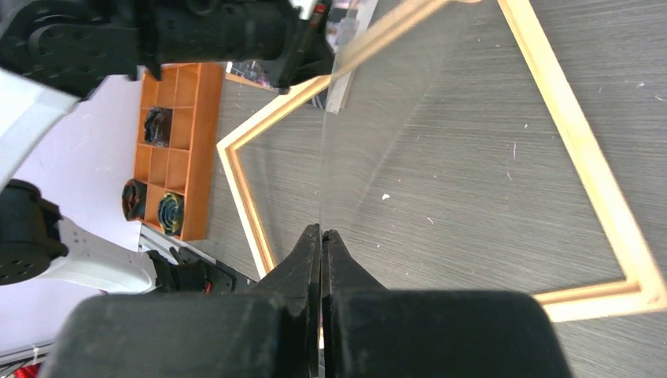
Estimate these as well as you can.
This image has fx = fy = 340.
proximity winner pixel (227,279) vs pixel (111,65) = pixel (111,65)
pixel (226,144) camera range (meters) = 0.61
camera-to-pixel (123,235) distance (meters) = 0.83
